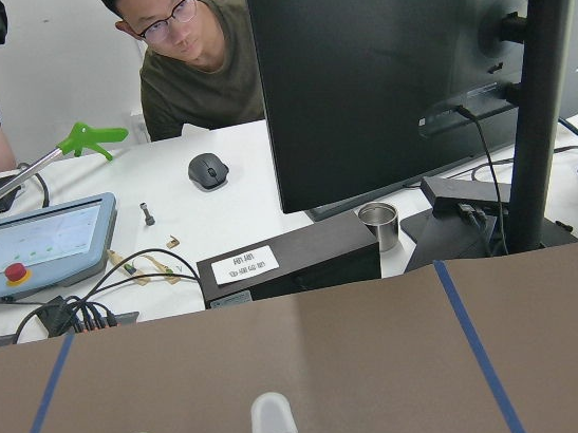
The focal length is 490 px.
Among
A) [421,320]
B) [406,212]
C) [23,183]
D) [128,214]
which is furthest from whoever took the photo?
[23,183]

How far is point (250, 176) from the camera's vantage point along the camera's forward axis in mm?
936

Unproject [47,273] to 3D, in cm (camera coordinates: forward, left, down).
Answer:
(73.7, 37.1, 8.7)

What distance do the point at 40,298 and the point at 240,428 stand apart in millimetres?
478

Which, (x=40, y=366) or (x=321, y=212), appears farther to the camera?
(x=321, y=212)

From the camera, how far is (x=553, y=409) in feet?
1.218

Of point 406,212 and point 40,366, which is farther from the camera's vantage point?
point 406,212

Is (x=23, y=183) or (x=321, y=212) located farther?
(x=23, y=183)

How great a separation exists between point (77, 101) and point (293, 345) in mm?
2241

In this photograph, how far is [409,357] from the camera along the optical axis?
0.428 meters

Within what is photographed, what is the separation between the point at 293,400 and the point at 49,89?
2320 millimetres

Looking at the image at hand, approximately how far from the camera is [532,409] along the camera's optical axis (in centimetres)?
37.4

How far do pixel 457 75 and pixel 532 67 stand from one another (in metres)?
0.077

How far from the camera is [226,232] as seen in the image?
2.623 ft

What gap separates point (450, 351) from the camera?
0.427 meters

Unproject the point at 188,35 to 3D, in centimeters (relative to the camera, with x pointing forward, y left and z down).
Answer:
(88.9, 18.3, -33.0)

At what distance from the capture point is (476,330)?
43.9 cm

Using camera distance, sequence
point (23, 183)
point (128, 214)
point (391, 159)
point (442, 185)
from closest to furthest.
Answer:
point (391, 159), point (442, 185), point (128, 214), point (23, 183)

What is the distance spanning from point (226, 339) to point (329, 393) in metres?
0.120

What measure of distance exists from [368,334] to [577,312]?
184mm

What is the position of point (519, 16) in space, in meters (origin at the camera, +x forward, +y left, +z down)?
(0.517, -0.239, -0.208)

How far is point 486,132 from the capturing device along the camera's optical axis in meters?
0.606

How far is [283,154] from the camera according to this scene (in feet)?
1.733
